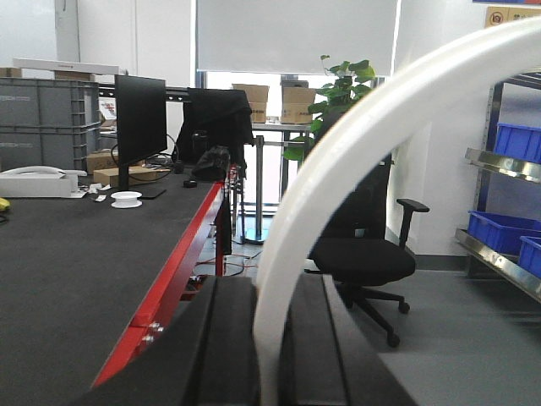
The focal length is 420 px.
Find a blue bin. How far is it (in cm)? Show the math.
Position in the image: (517, 141)
Opposite edges: (517, 157), (521, 125)
Size in pixels = √((521 − 517)² + (157 − 125)²) = 32 px
Physical size ≈ 15.3 cm
Distance = focal length × physical size ÷ size in pixels = 420 × 15.3 ÷ 32 = 200.8 cm
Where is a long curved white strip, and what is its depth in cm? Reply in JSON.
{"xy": [489, 55], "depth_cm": 7.9}
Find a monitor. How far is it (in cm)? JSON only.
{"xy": [141, 118], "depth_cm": 151.0}
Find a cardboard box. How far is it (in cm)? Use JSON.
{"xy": [297, 99], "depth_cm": 303.2}
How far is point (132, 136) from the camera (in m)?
1.428
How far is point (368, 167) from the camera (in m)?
0.084
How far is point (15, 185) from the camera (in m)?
1.470
